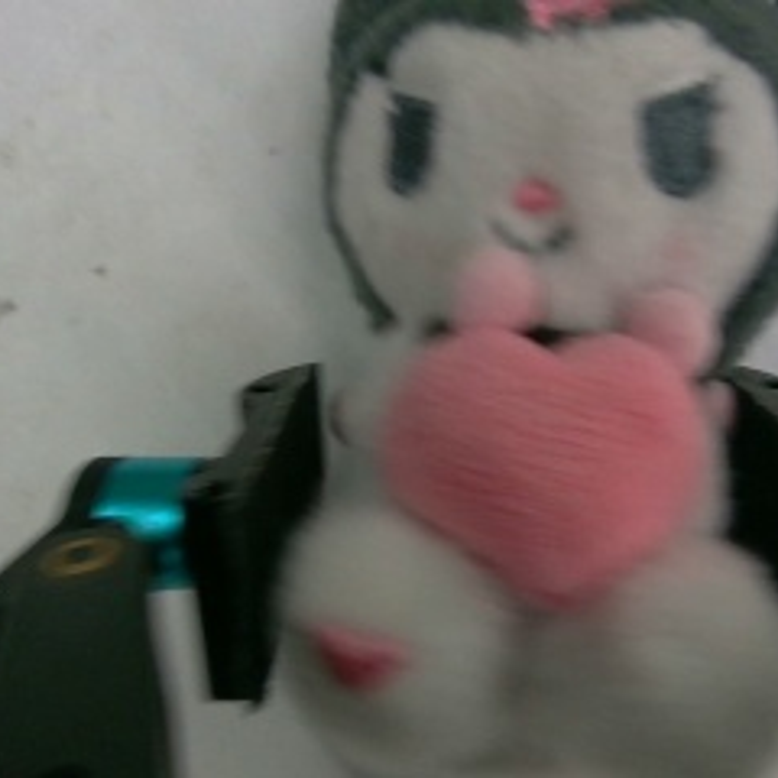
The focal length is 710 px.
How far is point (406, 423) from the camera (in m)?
0.066
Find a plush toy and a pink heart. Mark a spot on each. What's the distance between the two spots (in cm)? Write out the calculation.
Plush toy: at (539, 630), depth ≈ 6.5 cm
Pink heart: at (546, 458), depth ≈ 6.2 cm
Offset across the image ≈ 1.6 cm
Depth offset = 6.5 - 6.2 = 0.3 cm
Distance = sqrt(offset across the image^2 + depth offset^2) = sqrt(1.6^2 + 0.3^2) = 1.6 cm
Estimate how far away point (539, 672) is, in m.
0.064
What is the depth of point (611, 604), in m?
0.063
